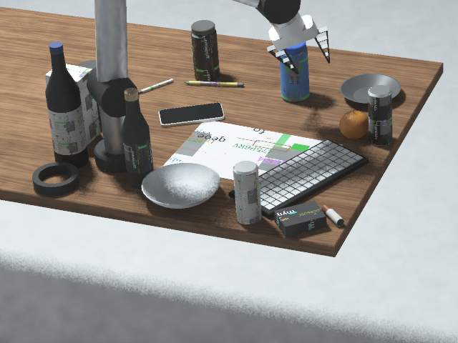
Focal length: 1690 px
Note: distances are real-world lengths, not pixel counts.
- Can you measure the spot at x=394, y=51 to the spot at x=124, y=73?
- About 2.52 meters apart.
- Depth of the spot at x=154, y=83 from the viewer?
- Its depth is about 4.12 meters.
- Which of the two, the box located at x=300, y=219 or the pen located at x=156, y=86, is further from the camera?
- The farther one is the pen.
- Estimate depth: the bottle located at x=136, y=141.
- Its depth is about 3.66 meters.
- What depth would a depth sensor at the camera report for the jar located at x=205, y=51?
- 4.06 meters or so.
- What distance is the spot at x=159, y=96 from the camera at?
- 4.06 meters, roughly.
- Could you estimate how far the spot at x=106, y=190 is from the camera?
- Close to 3.72 meters.
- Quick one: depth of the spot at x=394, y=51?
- Somewhere near 6.06 meters.
